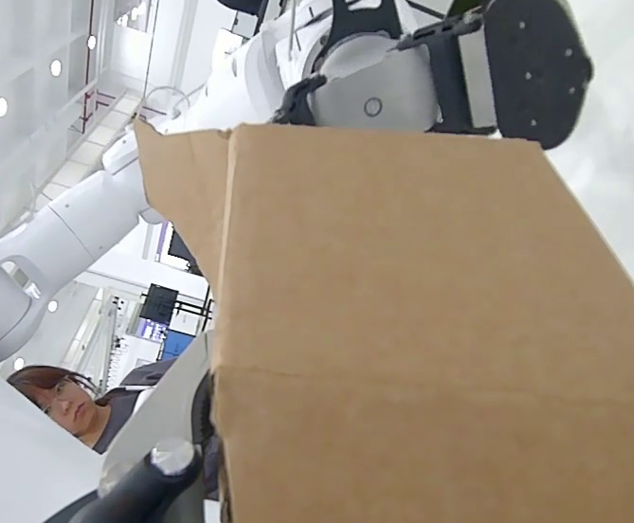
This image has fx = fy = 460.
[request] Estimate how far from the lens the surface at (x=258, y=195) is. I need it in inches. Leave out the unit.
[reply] 3.8
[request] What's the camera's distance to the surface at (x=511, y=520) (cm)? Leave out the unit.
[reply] 5.9
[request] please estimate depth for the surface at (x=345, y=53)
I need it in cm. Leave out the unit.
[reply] 26.0
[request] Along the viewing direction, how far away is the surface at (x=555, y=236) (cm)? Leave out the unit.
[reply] 9.8
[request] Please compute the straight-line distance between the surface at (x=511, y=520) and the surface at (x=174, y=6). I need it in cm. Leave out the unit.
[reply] 765.5
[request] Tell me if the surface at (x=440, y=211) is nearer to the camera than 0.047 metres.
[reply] no
